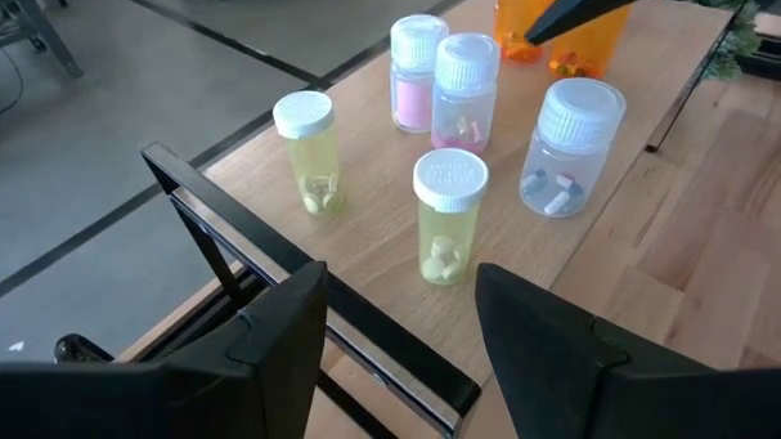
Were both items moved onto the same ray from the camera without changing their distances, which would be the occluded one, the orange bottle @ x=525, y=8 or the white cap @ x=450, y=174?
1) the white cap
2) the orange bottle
2

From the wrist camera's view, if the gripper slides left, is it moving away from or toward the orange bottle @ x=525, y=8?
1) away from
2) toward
1

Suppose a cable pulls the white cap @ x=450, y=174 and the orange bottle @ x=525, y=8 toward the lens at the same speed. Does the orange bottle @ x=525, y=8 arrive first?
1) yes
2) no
2

